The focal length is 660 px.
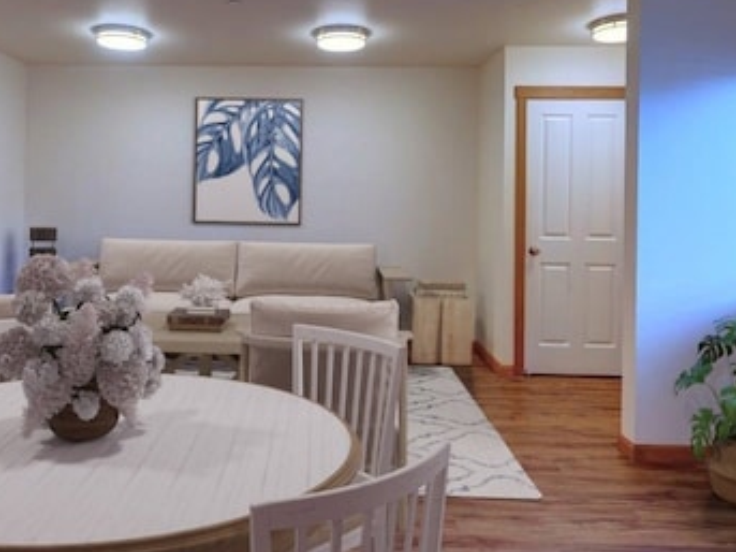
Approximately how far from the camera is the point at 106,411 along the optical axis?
1425 millimetres

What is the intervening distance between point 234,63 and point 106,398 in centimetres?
438

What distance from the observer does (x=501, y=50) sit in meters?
4.83

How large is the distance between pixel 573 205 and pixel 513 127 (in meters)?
0.72

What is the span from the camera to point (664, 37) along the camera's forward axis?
10.9 feet

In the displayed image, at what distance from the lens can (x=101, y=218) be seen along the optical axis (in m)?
5.43

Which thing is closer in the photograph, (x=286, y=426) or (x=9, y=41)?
(x=286, y=426)

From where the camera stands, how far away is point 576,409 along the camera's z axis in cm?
435

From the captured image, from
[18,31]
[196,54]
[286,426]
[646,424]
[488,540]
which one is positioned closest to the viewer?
[286,426]

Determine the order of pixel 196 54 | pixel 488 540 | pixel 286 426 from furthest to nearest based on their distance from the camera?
pixel 196 54, pixel 488 540, pixel 286 426

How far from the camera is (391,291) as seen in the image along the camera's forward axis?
507 cm

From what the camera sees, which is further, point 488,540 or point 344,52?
point 344,52

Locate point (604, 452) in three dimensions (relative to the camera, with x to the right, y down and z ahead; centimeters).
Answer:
(119, 89, 364)

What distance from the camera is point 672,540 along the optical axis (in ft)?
9.05

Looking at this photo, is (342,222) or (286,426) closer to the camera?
(286,426)

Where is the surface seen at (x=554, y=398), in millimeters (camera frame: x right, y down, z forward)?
(1197, 784, 4560)

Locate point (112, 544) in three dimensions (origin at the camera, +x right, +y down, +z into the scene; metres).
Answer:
(-0.40, 0.41, 1.02)

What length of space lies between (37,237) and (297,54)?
8.36 ft

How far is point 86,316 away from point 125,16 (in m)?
3.15

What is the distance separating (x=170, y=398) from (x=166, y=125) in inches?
162

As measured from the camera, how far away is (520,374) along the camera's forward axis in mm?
5030

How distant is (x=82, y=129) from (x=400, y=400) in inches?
175

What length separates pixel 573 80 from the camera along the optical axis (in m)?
4.85
